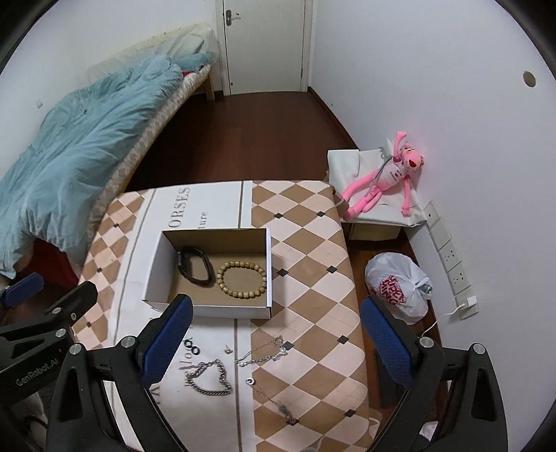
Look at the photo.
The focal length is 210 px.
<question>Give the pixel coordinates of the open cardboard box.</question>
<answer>(268, 271)</answer>
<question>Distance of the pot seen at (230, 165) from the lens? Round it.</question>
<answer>I can't spot any pot.</answer>
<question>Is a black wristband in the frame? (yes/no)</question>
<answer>yes</answer>
